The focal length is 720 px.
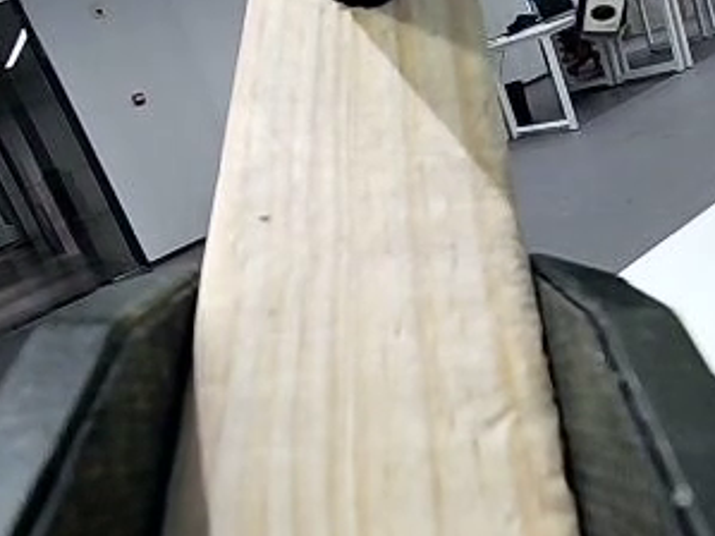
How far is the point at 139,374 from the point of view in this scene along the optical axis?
0.07m

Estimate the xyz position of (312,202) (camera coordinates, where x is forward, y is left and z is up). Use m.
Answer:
(0.090, 0.006, 0.008)

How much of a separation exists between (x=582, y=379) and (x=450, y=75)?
49 millimetres

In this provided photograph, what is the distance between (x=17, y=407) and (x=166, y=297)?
21mm

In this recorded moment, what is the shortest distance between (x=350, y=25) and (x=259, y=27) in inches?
0.53

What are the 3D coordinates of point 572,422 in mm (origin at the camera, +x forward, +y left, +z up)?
(73, -22, -16)

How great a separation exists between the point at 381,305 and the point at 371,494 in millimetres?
21

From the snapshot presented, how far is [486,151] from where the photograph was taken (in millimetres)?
94

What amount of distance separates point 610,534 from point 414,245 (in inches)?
1.50

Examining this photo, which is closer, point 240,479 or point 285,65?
point 240,479

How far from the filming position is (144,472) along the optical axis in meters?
0.07

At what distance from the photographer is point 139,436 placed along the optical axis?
0.07m

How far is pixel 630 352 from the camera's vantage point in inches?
2.61

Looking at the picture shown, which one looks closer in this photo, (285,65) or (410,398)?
(410,398)

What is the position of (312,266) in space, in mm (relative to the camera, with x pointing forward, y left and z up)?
(85, 5, 0)

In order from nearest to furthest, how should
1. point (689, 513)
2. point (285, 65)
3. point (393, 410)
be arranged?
point (689, 513), point (393, 410), point (285, 65)

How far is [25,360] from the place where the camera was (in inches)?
2.72

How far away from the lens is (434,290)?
0.270 ft

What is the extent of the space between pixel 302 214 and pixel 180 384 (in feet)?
0.08

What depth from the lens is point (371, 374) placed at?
0.08 m

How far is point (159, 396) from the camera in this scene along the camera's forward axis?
76 millimetres

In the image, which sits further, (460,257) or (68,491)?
(460,257)

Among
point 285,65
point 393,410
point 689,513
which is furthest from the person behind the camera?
point 285,65
